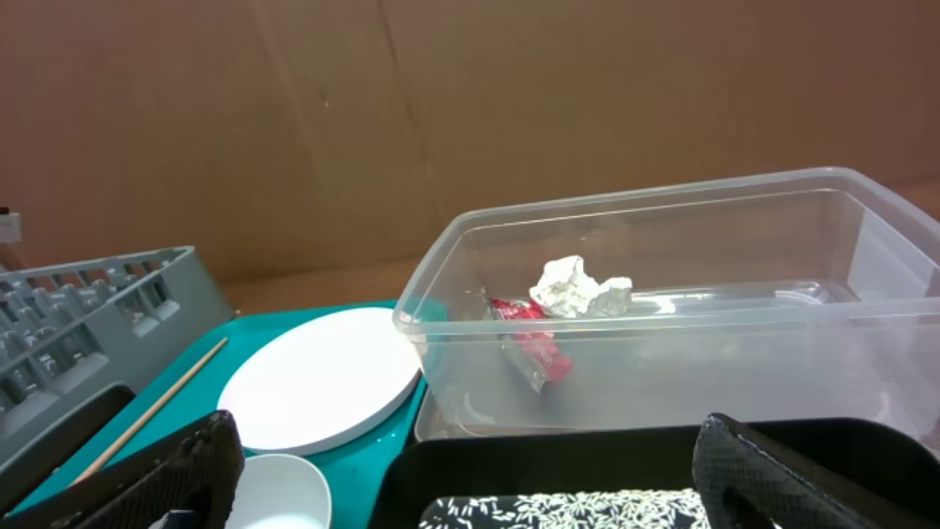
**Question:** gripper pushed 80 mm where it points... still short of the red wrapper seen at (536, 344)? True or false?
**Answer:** True.

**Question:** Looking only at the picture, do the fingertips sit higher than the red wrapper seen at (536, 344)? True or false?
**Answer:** False.

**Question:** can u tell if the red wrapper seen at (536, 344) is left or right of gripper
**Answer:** Right.

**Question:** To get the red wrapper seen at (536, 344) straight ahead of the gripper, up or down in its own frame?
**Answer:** Down.

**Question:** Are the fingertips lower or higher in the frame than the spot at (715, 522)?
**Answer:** Higher.

